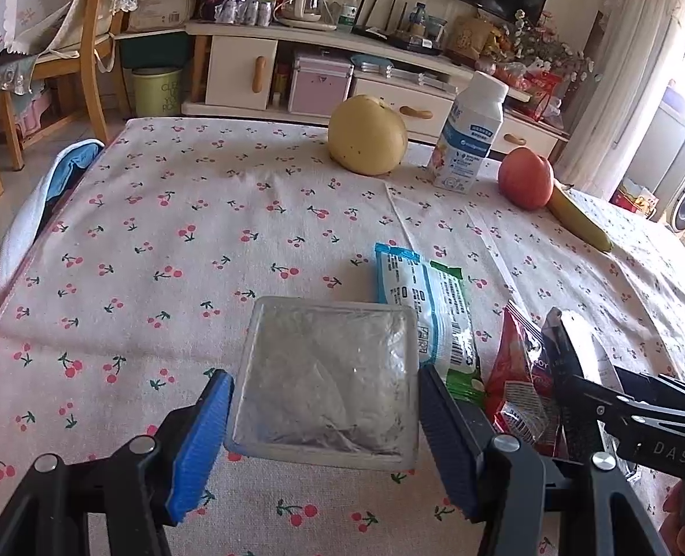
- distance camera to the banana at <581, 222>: 15.0 inches
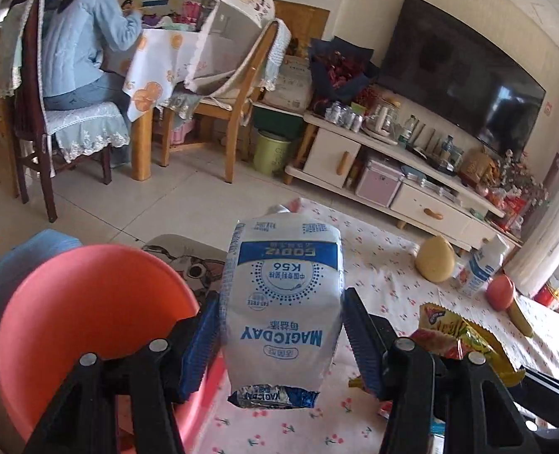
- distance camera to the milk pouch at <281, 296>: 4.2 inches
